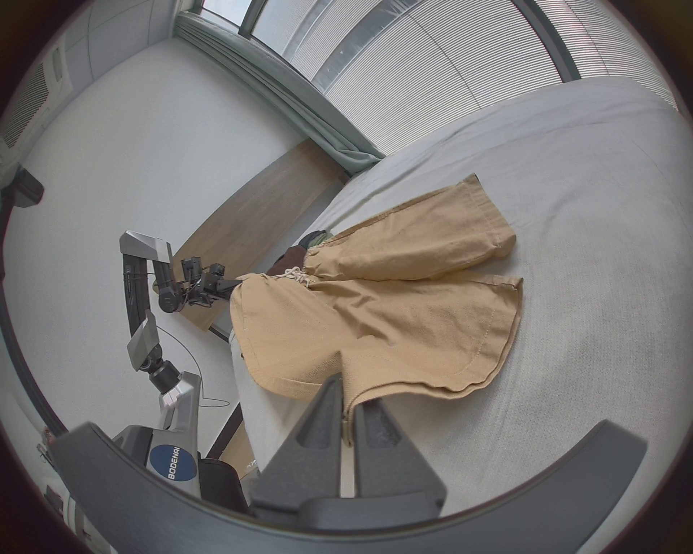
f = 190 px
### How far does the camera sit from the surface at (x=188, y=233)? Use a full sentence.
The distance from the camera to the surface at (x=188, y=233) is 83.6 cm.

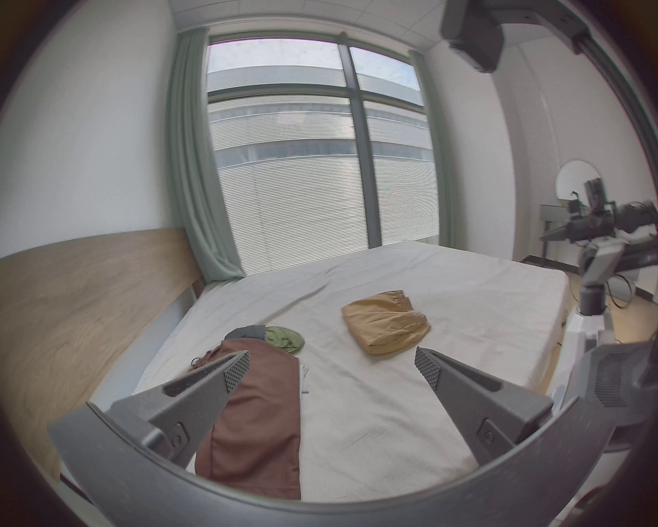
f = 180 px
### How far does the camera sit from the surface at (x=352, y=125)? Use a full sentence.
The distance from the camera to the surface at (x=352, y=125) is 149.8 cm.

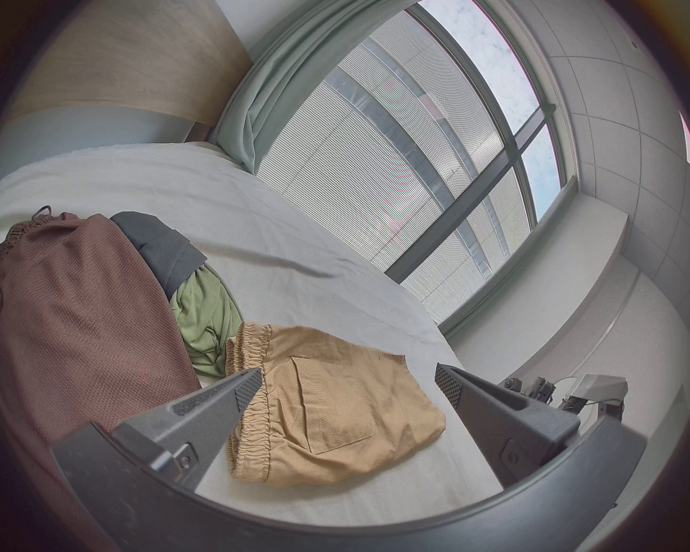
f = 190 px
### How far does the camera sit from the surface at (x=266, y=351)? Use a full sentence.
The distance from the camera to the surface at (x=266, y=351) is 18.2 cm.

